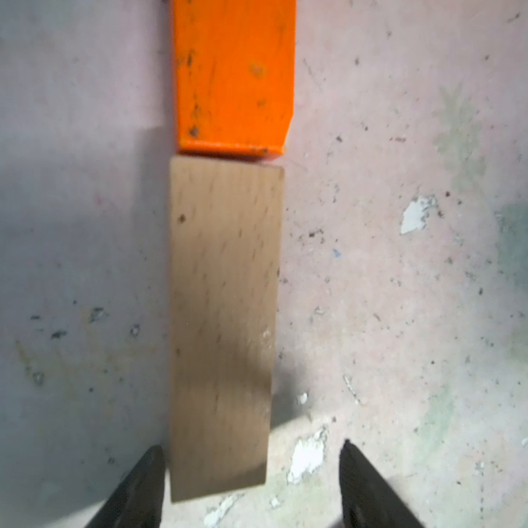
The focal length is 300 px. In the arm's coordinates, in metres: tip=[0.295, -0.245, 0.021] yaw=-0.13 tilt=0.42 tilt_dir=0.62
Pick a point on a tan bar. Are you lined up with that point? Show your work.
Tan bar: pixel (222, 327)
Where the gripper would land: (251, 448)
Error right in the image ≈ -0.011 m
Error up in the image ≈ 0.042 m
Image right, in the arm's axes = (cos(yaw), sin(yaw)) = (cos(-0.13), sin(-0.13)) = (0.992, -0.130)
Image up, in the arm's axes = (-sin(yaw), cos(yaw)) = (0.130, 0.992)
Move = error right × image right + error up × image up = -0.011 × (0.992, -0.130) + 0.042 × (0.130, 0.992) = (-0.005, 0.043) m
New position = tip + move = (0.295, -0.245) + (-0.005, 0.043) = (0.290, -0.202) m
Distance to move = √((-0.005)² + 0.043²) = 0.043 m
Lined up (within 0.02 m)? 0.043 ≥ 0.02, so no
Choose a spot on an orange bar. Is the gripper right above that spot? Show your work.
Orange bar: pixel (233, 76)
Where the gripper would land: (251, 448)
Error right in the image ≈ -0.007 m
Error up in the image ≈ 0.097 m
Image right, in the arm's axes = (cos(yaw), sin(yaw)) = (cos(-0.13), sin(-0.13)) = (0.992, -0.130)
Image up, in the arm's axes = (-sin(yaw), cos(yaw)) = (0.130, 0.992)
Move = error right × image right + error up × image up = -0.007 × (0.992, -0.130) + 0.097 × (0.130, 0.992) = (0.006, 0.097) m
New position = tip + move = (0.295, -0.245) + (0.006, 0.097) = (0.301, -0.148) m
Distance to move = √(0.006² + 0.097²) = 0.097 m
Lined up (within 0.02 m)? 0.097 ≥ 0.02, so no
